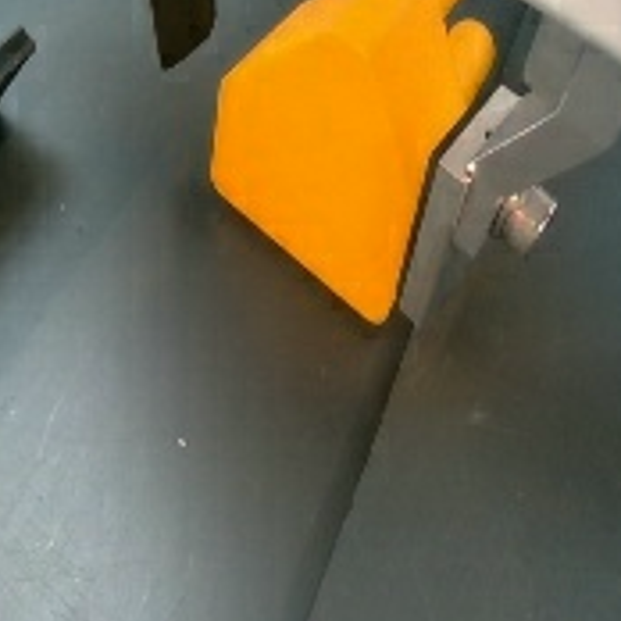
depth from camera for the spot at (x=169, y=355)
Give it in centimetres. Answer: 15.5 centimetres
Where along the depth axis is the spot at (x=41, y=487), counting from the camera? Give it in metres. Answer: 0.136 metres
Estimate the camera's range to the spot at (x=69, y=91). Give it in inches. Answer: 7.2 inches
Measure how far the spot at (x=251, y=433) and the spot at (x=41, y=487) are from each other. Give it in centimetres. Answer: 5.4 centimetres
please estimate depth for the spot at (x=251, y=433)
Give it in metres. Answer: 0.151 metres
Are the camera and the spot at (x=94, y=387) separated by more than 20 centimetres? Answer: no
